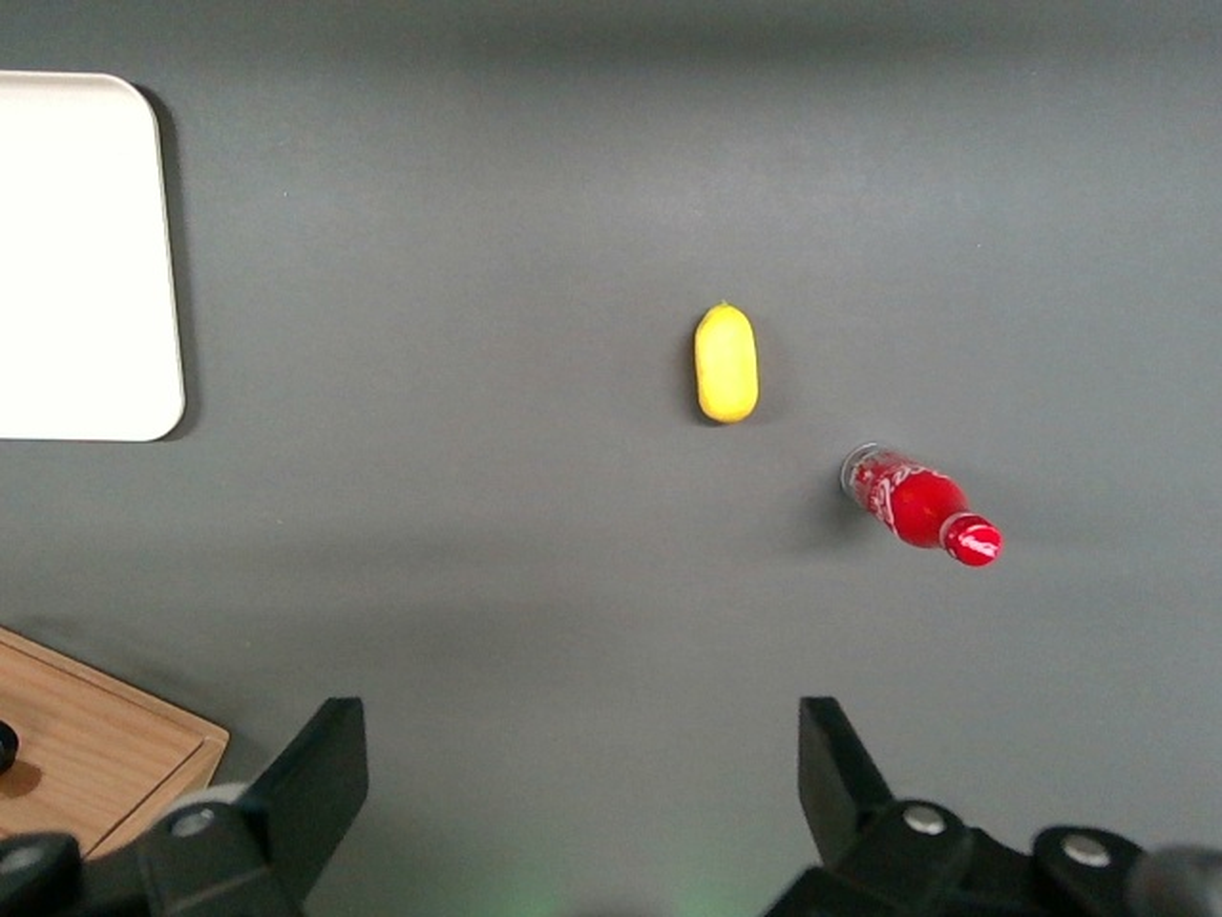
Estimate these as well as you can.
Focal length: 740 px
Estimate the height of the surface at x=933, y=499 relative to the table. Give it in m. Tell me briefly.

It's 0.144 m up.

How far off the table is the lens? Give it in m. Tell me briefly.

The camera is at 0.573 m.

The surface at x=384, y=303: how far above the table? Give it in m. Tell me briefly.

It's 0.000 m up.

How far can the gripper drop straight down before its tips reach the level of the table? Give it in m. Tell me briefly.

The tips are 0.431 m up.

